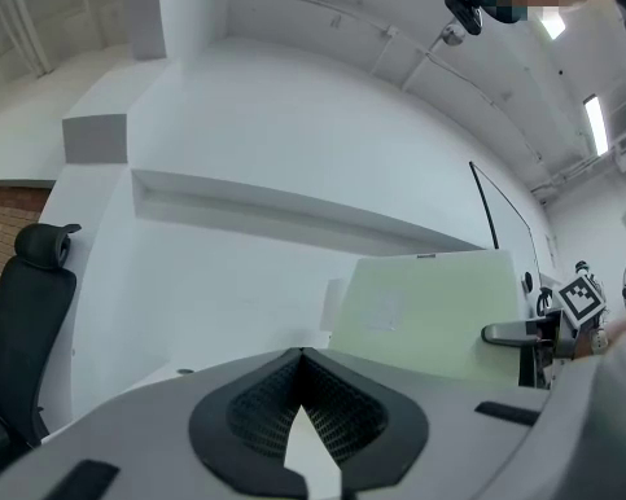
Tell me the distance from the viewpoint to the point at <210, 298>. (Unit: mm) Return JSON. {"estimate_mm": 717}
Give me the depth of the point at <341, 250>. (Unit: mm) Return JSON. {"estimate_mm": 978}
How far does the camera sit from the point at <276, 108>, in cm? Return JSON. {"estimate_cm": 93.9}
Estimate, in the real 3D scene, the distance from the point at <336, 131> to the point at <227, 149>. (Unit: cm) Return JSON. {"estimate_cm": 62.1}
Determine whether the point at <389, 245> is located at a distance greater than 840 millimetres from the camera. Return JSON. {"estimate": true}
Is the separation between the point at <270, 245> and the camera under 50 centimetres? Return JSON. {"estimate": false}
